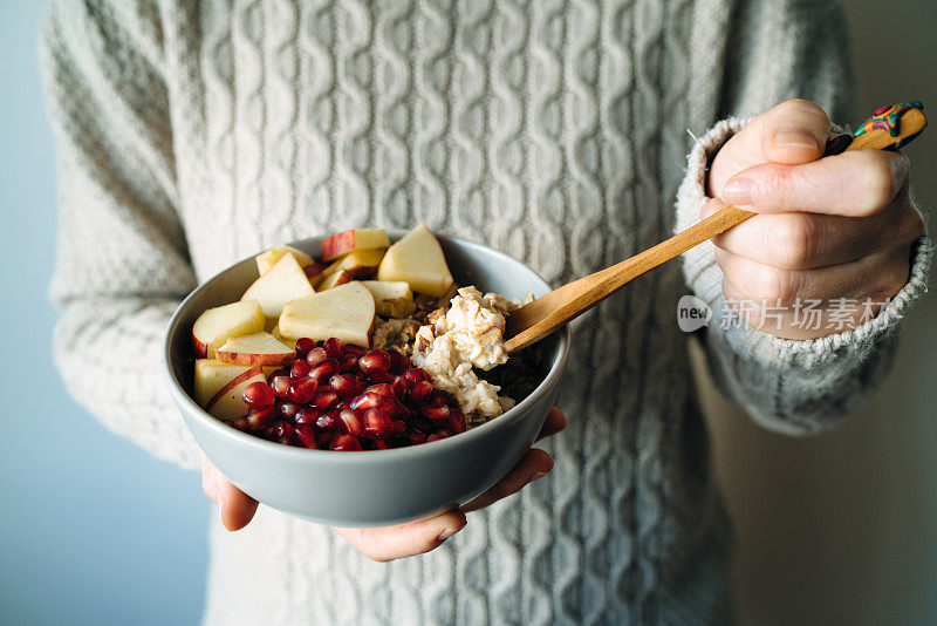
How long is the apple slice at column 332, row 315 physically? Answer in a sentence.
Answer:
The maximum extent of the apple slice at column 332, row 315 is roughly 0.037 m.
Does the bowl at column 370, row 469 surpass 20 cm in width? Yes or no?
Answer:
No.
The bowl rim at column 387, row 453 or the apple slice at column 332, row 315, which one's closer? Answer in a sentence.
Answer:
Comparing the apple slice at column 332, row 315 with the bowl rim at column 387, row 453, the nearer to the camera is the bowl rim.
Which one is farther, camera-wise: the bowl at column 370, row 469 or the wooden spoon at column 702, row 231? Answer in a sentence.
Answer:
In terms of distance to the camera, between the bowl at column 370, row 469 and the wooden spoon at column 702, row 231 the larger belongs to the wooden spoon.
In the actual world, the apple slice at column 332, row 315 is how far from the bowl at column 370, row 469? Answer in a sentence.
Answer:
distance from the apple slice at column 332, row 315 to the bowl at column 370, row 469 is roughly 0.072 m
